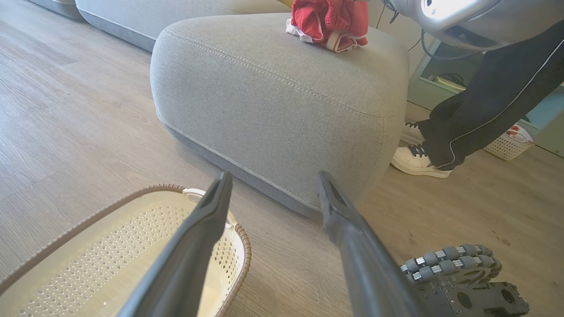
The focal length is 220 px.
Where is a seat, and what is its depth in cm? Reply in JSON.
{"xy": [272, 101], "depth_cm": 38.8}
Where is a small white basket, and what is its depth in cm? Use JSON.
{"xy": [506, 147], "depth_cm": 108.4}
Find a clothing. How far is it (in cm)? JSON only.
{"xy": [330, 20], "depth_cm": 39.4}
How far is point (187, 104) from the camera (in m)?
0.477
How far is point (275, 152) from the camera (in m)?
0.429
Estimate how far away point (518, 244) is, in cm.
67.7
